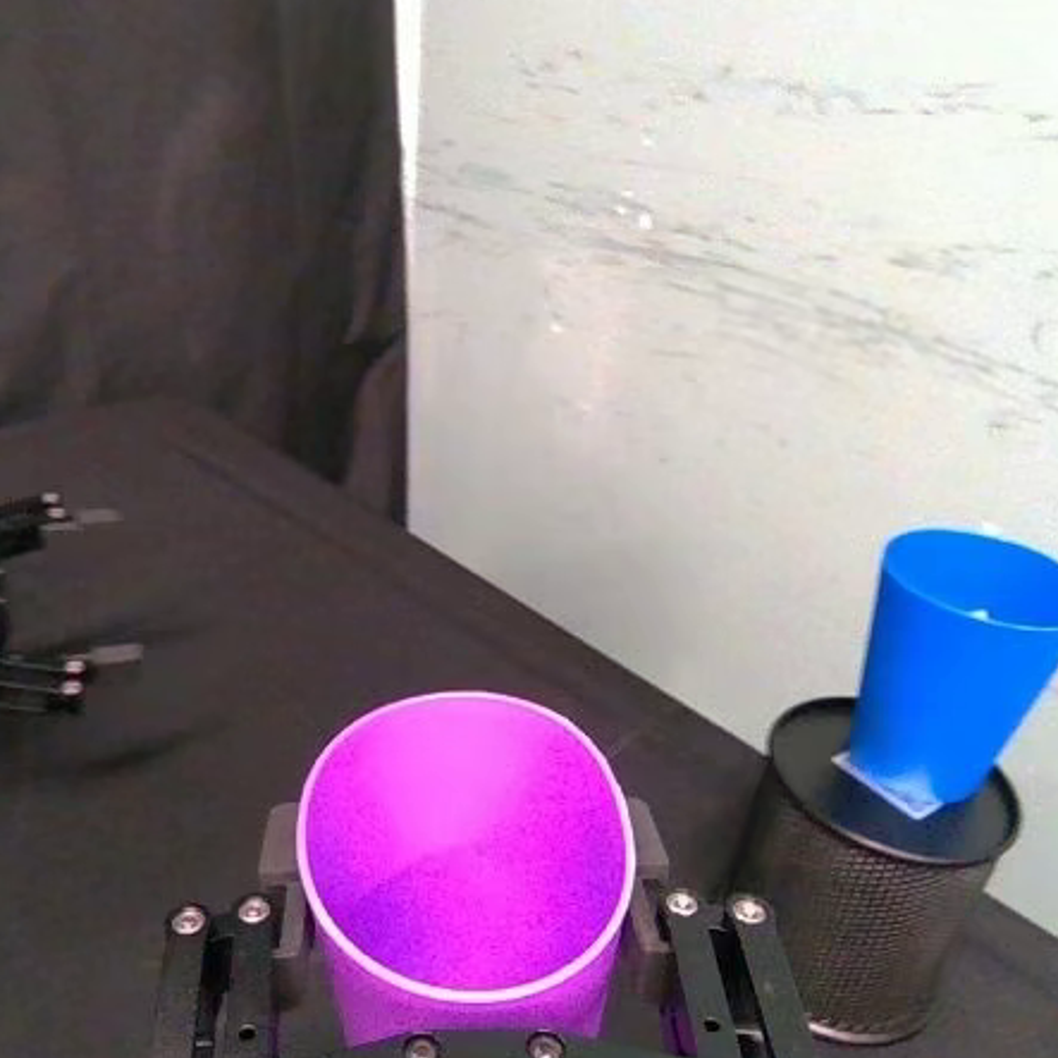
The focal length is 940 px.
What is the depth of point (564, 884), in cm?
16.4
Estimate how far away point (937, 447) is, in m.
0.62
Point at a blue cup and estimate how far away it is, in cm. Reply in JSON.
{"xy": [954, 665], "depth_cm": 29.5}
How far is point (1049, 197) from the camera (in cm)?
53.4
